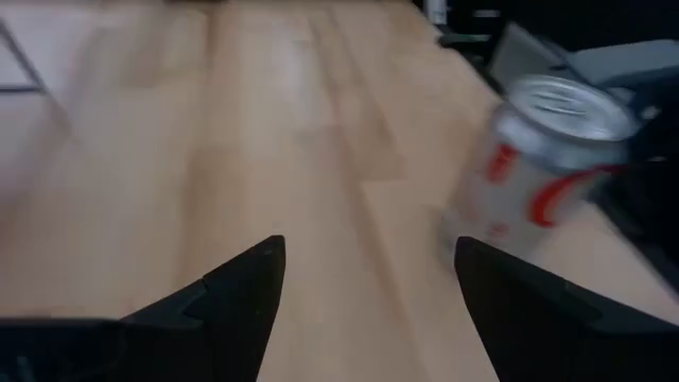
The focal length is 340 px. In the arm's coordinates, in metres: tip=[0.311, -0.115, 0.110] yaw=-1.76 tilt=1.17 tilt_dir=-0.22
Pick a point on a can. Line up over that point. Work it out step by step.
Can: at (550, 150)
Going straight down, the gripper lands at: (345, 381)
Offset right in the picture ≈ 0.083 m
Offset up in the picture ≈ 0.060 m
Picture right, in the arm's axes = (cos(yaw), sin(yaw)) = (cos(-1.76), sin(-1.76)) = (-0.188, -0.982)
Picture up, in the arm's axes = (-sin(yaw), cos(yaw)) = (0.982, -0.188)
Move = offset right × picture right + offset up × picture up = 0.083 × (-0.188, -0.982) + 0.060 × (0.982, -0.188) = (0.043, -0.093) m
Goal = tip + move = (0.311, -0.115) + (0.043, -0.093) = (0.354, -0.208) m
Length of the move = √(0.043² + (-0.093)²) = 0.102 m
Already lined up (within 0.02 m)? 0.102 ≥ 0.02, so no
